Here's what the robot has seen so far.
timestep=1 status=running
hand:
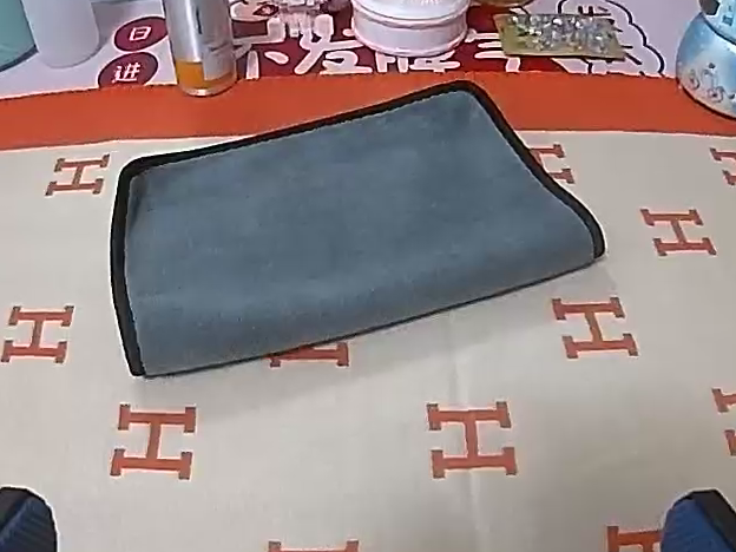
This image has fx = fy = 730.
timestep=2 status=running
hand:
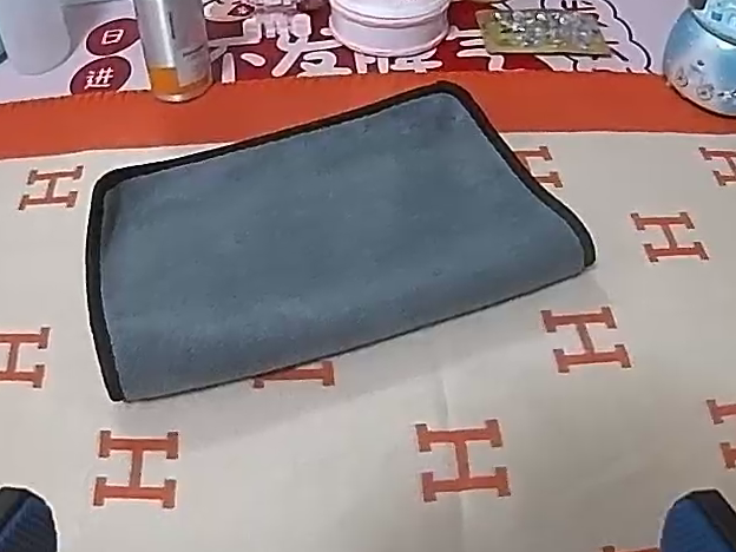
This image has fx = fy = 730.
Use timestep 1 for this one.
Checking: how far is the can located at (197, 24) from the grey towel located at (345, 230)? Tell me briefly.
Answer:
8.6 inches
